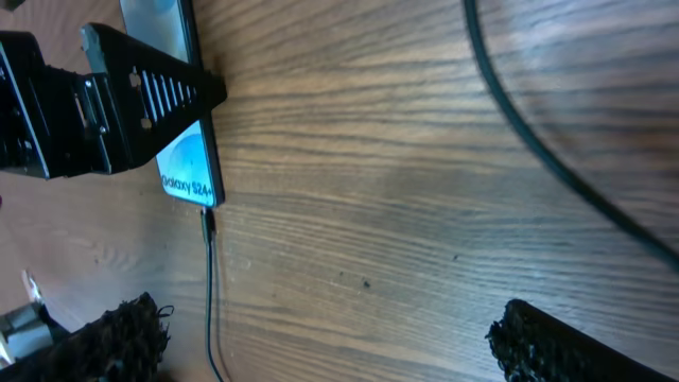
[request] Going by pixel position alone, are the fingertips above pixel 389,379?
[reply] Yes.
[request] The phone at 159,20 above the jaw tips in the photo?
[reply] Yes.
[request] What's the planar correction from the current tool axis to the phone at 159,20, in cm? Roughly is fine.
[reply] It's 12 cm left and 8 cm up in the gripper's frame.
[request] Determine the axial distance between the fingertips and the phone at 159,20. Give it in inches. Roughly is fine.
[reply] Still 7 in.
